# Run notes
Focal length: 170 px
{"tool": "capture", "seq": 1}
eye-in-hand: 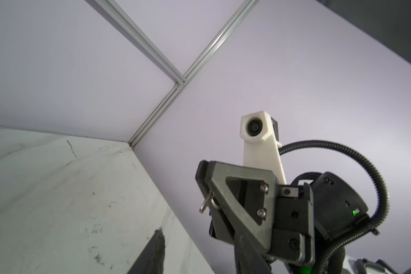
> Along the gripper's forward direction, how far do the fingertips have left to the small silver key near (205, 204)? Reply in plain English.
About 3.8 cm.
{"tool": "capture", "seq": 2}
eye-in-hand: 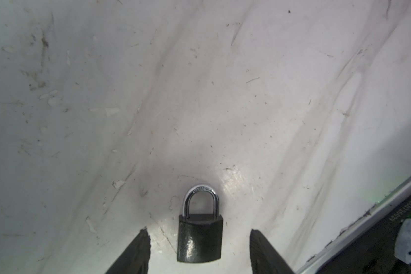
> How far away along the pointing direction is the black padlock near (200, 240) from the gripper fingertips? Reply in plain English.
1.5 cm from the fingertips.
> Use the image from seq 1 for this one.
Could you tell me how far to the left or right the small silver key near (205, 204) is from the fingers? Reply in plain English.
0.4 cm right, more or less.
